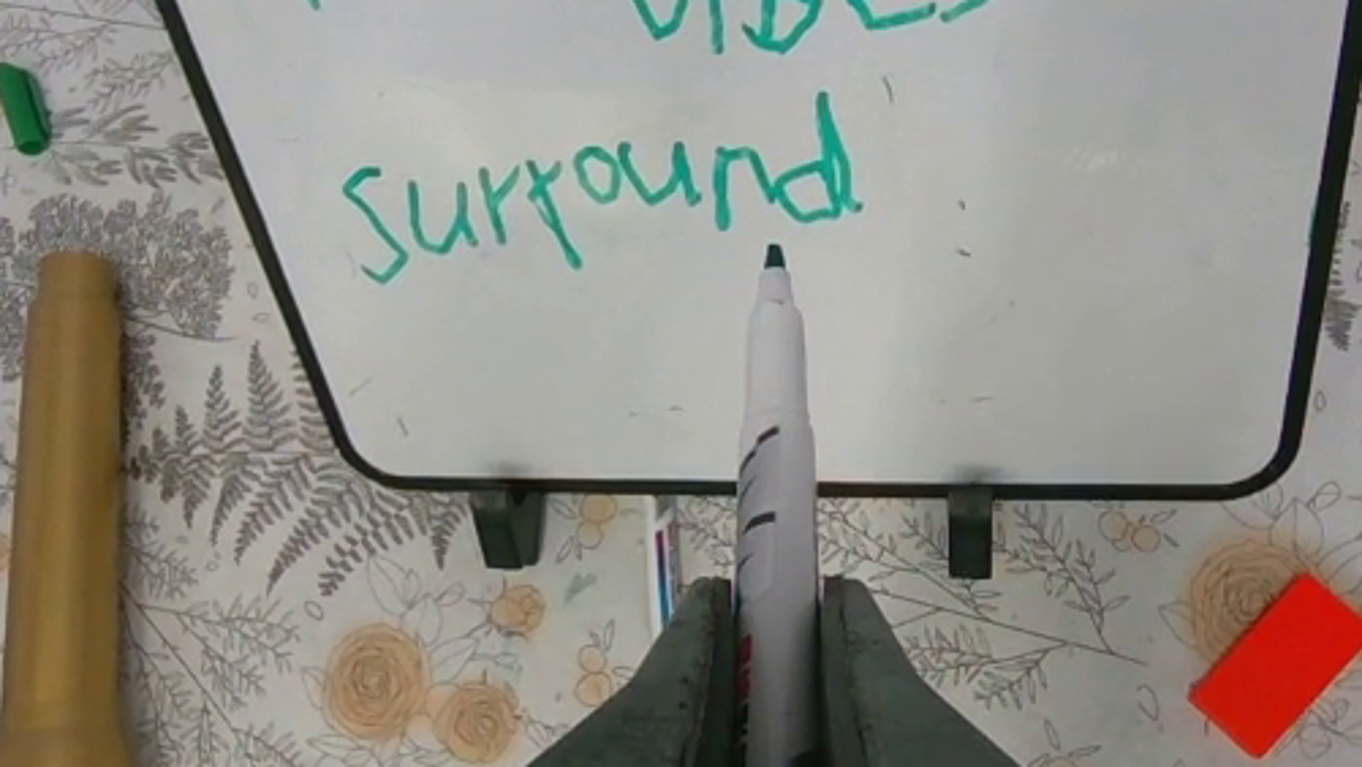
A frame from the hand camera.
(1) The red block at (1298, 645) — how long is it?
Solution: It measures roughly 5.0 centimetres.
(2) Camera-wise, the whiteboard or the white marker at (778, 586), which is closer?
Solution: The closer one is the white marker.
(3) Could a parallel gripper set to 4 centimetres close around the red block at (1298, 645)?
Solution: yes
(4) Distance of the whiteboard at (980, 14) relative to the white marker at (778, 586)?
Solution: I'd say 19.0 centimetres.
(5) depth of the red block at (1298, 645)
Solution: Roughly 33.8 centimetres.
